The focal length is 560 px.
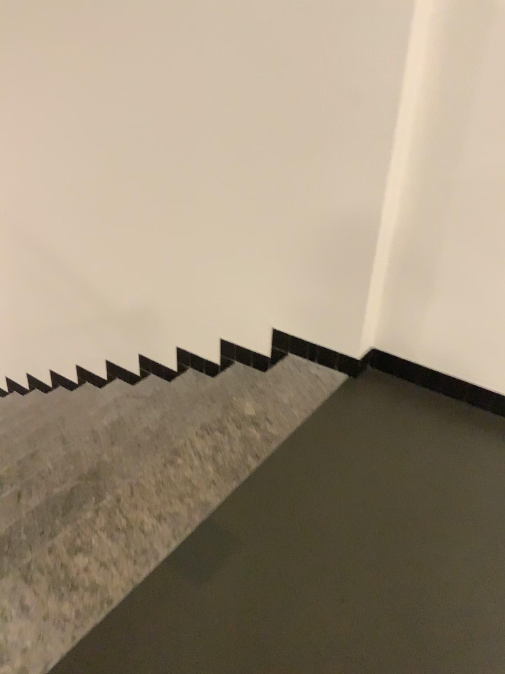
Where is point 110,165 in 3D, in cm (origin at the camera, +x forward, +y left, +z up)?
(280, 70, 82)

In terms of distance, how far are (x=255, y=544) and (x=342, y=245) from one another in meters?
1.17

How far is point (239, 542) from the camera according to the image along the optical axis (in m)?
1.64

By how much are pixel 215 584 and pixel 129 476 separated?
1.81ft

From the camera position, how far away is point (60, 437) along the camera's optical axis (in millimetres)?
2699

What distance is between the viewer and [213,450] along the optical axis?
1.98m

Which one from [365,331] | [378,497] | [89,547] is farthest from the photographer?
[365,331]

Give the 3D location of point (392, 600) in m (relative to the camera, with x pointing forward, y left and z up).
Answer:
(1.49, -0.37, -0.72)

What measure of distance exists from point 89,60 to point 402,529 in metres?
2.39

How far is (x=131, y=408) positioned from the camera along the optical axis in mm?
2748

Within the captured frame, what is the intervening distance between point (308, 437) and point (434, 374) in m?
0.65

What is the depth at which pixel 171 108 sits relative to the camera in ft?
7.99

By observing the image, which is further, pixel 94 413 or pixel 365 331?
pixel 94 413

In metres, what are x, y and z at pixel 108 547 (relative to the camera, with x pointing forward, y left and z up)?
(1.61, 0.41, -0.62)

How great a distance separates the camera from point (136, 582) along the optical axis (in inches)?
59.6

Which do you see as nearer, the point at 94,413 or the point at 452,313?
the point at 452,313

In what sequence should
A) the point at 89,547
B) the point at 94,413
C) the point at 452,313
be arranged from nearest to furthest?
the point at 89,547 → the point at 452,313 → the point at 94,413

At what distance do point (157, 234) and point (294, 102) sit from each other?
39.8 inches

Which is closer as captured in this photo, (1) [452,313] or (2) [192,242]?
(1) [452,313]

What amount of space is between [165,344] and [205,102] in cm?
131

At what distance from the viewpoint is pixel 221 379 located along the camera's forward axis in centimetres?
253

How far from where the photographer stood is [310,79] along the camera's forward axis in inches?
79.4

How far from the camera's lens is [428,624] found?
1.43m
